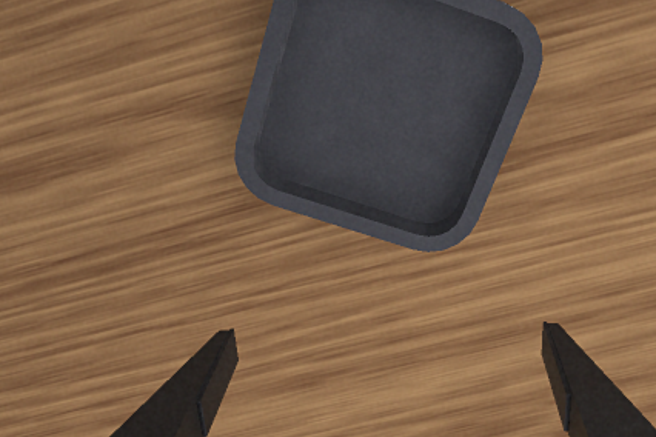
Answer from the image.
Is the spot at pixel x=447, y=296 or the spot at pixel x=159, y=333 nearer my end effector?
spot at pixel x=447, y=296

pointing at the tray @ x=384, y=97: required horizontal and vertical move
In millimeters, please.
7 to the left; 27 up

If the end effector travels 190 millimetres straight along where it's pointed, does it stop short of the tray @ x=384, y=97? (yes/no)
no

